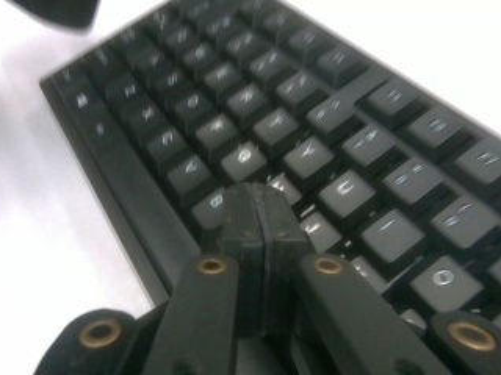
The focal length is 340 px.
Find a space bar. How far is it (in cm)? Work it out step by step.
Location: (162, 233)
Edge pixels: (128, 221), (166, 199)
Apparent span = √((166 - 128)² + (221 - 199)²) = 44 px
True span ≈ 1.7 cm
Depth = focal length · true span / apparent span = 340 · 1.7 / 44 = 13.1 cm
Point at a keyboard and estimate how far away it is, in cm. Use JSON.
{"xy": [221, 97], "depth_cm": 14.8}
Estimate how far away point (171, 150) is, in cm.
13.8
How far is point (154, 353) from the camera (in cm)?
4.8
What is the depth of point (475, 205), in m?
0.103
